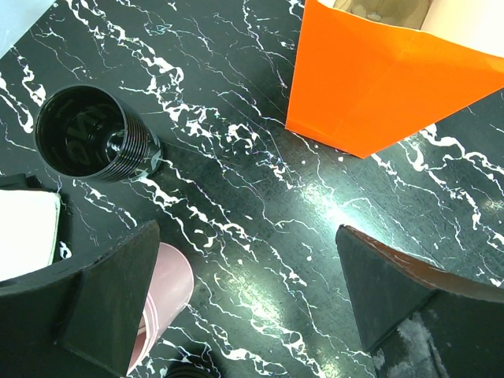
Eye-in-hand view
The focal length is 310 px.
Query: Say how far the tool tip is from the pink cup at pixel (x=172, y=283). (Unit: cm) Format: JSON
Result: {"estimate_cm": 22.5}
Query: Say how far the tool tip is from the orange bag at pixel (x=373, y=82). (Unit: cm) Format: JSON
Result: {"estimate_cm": 12.8}
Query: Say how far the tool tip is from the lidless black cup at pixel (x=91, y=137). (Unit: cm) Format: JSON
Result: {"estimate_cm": 28.4}
